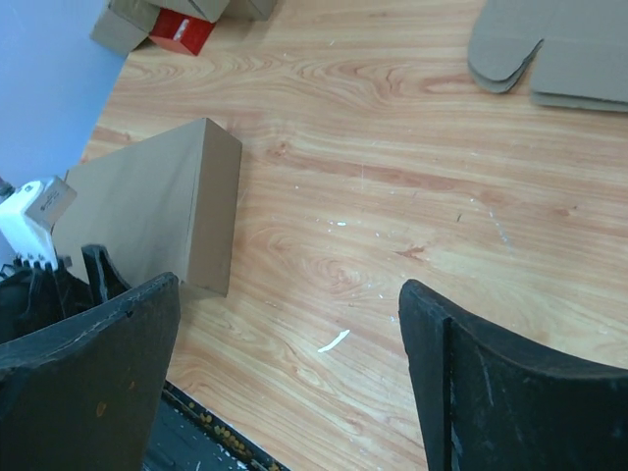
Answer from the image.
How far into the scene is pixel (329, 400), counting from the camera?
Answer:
About 34.7 centimeters
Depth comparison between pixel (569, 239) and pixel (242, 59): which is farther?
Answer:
Pixel (242, 59)
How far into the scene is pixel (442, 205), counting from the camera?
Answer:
About 35.0 centimeters
